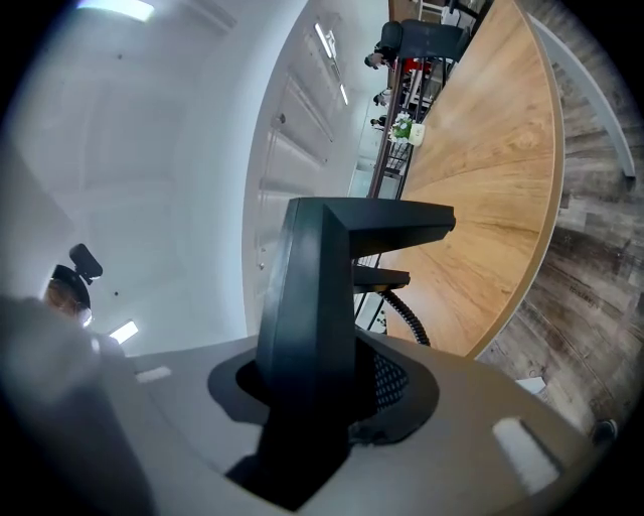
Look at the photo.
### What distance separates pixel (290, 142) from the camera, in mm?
~3653 millimeters

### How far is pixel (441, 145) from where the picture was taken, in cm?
~40.7 centimeters

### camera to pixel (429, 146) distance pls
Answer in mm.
~534 millimeters

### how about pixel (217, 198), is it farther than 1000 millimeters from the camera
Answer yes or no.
Yes

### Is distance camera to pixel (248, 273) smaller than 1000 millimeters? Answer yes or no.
No

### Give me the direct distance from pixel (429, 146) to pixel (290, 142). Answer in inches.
~171.5 inches

